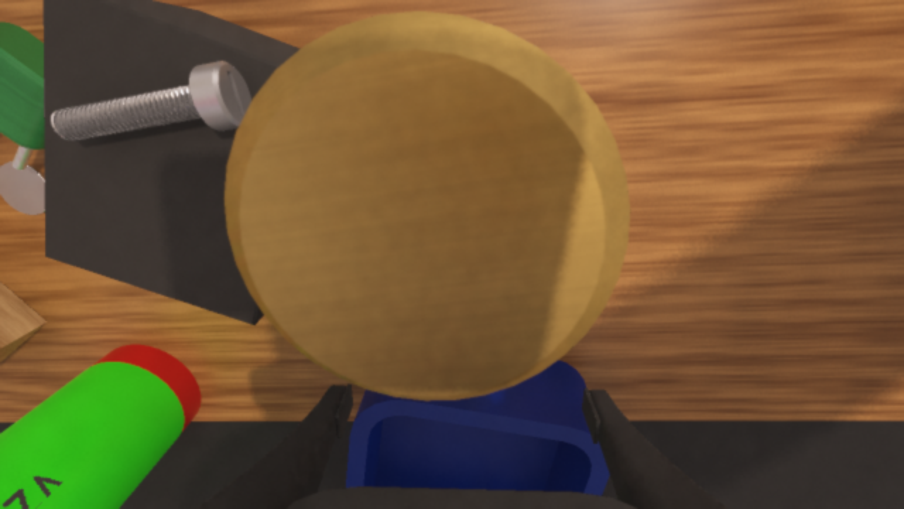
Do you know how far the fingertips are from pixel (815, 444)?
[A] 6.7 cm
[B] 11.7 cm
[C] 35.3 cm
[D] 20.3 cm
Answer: D
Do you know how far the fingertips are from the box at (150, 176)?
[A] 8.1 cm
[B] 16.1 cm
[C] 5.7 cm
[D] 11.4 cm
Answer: D
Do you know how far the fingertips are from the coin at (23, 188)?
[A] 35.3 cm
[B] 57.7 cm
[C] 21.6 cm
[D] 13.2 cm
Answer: C
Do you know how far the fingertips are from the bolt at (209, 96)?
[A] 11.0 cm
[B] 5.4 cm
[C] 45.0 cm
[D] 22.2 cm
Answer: A
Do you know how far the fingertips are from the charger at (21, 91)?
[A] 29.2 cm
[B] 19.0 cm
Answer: B
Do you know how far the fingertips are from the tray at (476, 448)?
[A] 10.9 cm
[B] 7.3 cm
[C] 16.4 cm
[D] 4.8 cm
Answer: A
